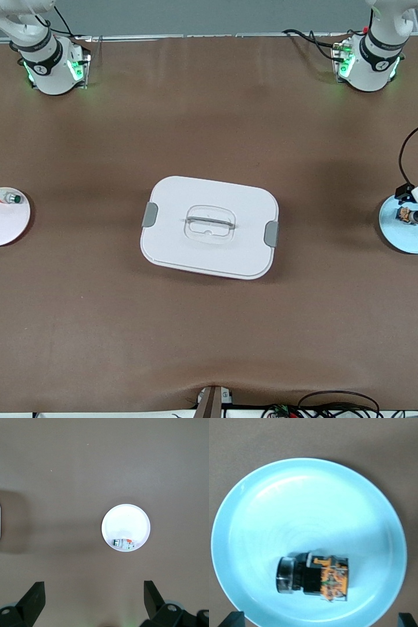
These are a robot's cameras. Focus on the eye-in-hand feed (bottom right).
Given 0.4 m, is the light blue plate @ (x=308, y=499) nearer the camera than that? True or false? True
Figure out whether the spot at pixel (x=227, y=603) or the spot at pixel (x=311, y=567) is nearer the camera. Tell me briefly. The spot at pixel (x=311, y=567), I think.
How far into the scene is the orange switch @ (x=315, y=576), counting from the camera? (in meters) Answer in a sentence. It's 0.234 m away.
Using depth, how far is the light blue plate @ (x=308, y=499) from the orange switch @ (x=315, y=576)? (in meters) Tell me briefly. approx 0.072 m
